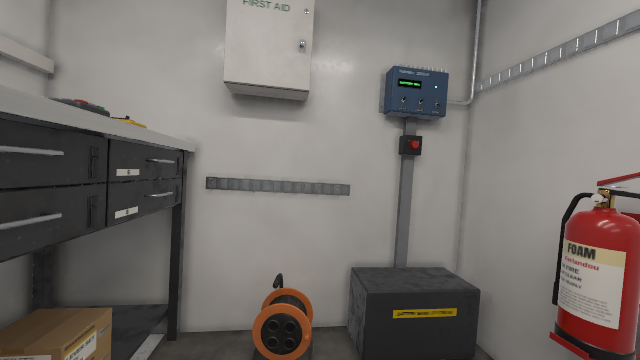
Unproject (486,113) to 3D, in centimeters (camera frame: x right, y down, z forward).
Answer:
(83.9, -33.5, 119.1)

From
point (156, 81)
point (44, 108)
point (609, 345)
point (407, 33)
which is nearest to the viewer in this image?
point (44, 108)

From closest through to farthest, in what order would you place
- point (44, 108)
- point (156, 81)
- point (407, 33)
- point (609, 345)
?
point (44, 108)
point (609, 345)
point (156, 81)
point (407, 33)

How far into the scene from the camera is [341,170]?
3.973 ft

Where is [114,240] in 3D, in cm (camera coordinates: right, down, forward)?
(-92.6, 27.3, 106.5)

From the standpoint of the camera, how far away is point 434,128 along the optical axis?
1280 millimetres

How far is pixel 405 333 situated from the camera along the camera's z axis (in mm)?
1016

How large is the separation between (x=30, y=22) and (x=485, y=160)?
204.1cm

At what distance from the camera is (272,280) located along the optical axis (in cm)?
118.0

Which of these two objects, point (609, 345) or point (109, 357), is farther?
point (109, 357)

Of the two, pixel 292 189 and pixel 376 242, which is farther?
pixel 376 242

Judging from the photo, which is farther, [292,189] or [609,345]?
[292,189]

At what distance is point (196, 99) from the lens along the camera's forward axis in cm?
109.3

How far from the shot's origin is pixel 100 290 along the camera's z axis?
106.5cm

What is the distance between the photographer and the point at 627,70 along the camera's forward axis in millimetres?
703

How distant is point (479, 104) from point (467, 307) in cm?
99.8

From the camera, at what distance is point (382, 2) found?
1208 millimetres

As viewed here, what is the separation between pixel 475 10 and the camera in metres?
1.288

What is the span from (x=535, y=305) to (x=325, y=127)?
3.728ft

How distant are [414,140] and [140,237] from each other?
1.386 metres

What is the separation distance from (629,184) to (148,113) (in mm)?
1742

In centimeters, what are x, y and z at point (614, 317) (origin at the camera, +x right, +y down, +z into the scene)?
(75.4, 35.2, 60.5)

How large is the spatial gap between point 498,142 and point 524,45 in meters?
0.416
